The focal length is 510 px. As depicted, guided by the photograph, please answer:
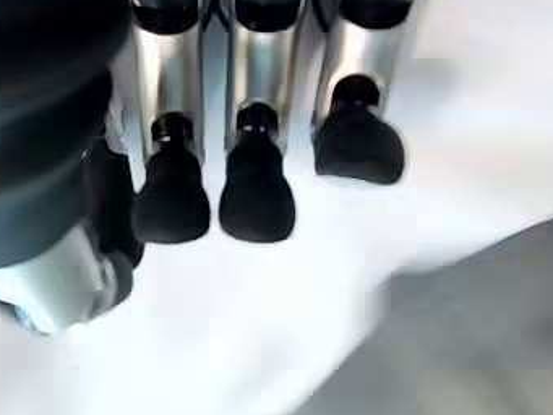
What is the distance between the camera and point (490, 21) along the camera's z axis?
0.622 feet

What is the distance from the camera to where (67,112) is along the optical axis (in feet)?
0.20

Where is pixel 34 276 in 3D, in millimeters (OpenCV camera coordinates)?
(-40, 11, 79)

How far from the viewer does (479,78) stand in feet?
0.67

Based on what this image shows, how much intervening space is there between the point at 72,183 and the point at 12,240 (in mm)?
12

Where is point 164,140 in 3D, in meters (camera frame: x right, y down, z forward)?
(-0.026, -0.016, 0.116)

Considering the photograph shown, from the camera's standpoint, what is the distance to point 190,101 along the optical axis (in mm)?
116

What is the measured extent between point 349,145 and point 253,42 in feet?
0.10

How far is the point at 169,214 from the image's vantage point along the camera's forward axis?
0.355ft

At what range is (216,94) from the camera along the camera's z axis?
137 mm

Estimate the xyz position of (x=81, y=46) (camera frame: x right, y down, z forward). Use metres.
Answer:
(-0.023, -0.019, 0.058)

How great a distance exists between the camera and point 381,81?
5.00 inches

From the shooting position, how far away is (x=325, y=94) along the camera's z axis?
0.418 feet

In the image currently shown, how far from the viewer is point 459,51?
0.633 feet
